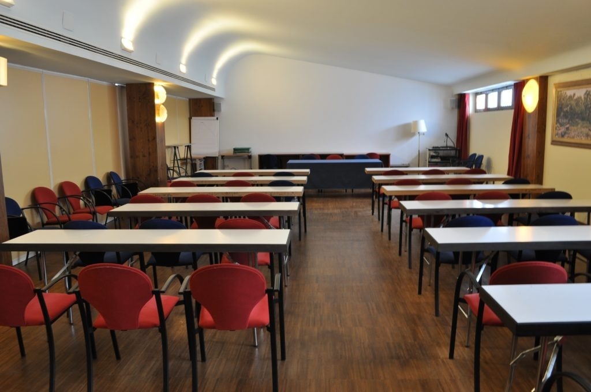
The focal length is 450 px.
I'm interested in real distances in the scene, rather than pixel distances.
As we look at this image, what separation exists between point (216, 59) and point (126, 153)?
4.00 meters

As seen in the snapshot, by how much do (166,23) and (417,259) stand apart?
18.2 ft

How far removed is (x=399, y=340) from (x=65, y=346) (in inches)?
102

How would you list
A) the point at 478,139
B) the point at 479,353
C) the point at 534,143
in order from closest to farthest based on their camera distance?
the point at 479,353 → the point at 534,143 → the point at 478,139

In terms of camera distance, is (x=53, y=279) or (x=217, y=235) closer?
(x=53, y=279)

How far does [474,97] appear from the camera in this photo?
1241cm

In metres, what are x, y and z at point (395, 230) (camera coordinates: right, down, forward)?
(1.57, 0.54, 7.07)

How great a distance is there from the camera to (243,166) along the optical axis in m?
13.9

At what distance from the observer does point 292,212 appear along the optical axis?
4.63 m

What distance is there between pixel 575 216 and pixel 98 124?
8209mm

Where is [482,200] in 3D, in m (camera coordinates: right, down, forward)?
(2.18, 0.06, 5.27)

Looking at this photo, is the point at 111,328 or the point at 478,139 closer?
the point at 111,328

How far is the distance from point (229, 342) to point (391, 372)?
1.25 m

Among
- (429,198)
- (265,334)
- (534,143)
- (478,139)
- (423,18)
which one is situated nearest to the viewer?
(265,334)

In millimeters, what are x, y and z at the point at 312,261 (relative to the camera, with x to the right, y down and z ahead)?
(209, 805, 5539)

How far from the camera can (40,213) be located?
6.05 meters

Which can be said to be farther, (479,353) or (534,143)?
(534,143)

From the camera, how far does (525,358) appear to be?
3.22m

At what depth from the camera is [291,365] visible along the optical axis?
3.15 meters

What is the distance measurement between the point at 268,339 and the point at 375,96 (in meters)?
11.0

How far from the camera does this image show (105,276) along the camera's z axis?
263cm

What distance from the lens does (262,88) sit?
44.6 feet

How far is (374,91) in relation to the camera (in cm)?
1341
